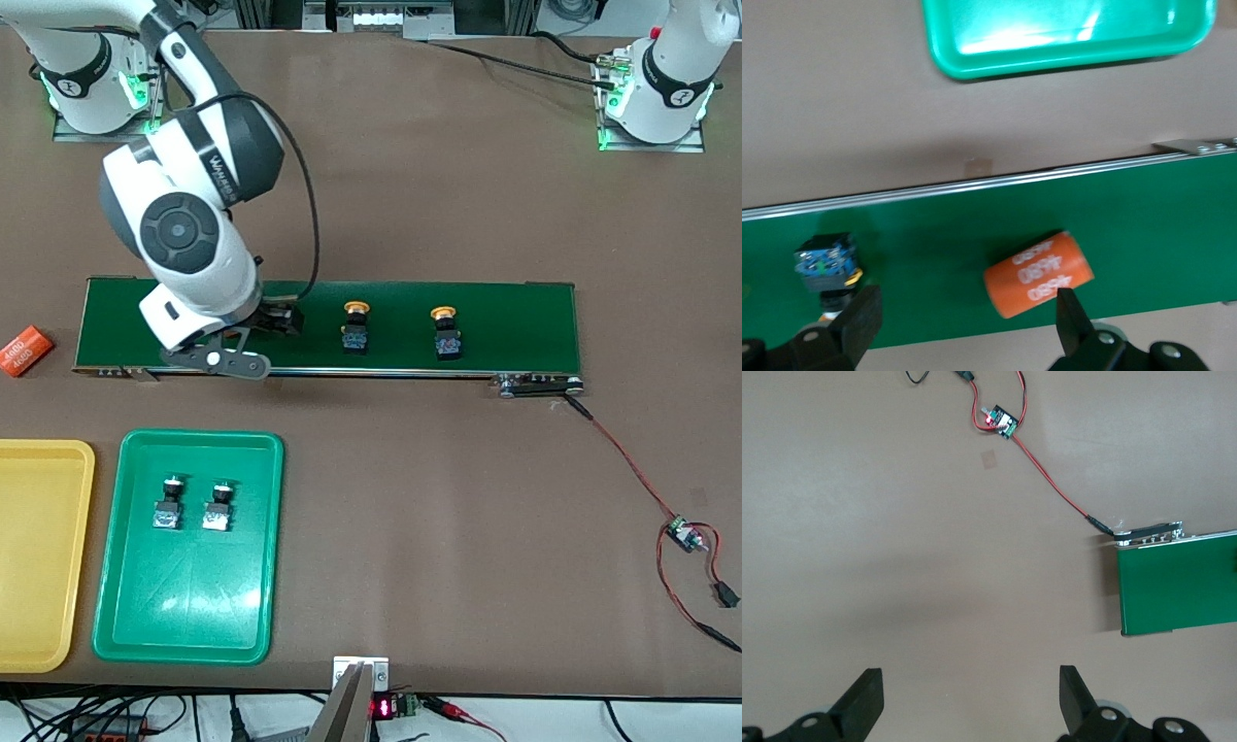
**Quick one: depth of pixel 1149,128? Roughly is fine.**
Measured from the camera, pixel 1149,128 is 12 inches away.

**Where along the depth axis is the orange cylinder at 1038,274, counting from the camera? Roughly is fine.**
The image puts the orange cylinder at 1038,274 at a depth of 9 inches.

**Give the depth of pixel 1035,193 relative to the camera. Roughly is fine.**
Along the camera's viewing axis, pixel 1035,193 is 10 inches out.

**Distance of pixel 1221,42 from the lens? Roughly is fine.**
Pixel 1221,42 has a depth from the camera of 11 inches.

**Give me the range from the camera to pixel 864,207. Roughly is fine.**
The distance from the camera to pixel 864,207 is 10 inches.

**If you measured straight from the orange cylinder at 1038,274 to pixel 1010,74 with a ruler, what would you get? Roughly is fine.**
The vector from the orange cylinder at 1038,274 to pixel 1010,74 has a length of 7 inches.

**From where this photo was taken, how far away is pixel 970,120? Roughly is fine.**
Pixel 970,120 sits 12 inches from the camera.

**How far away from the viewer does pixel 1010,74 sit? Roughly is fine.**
The camera is separated from pixel 1010,74 by 11 inches.

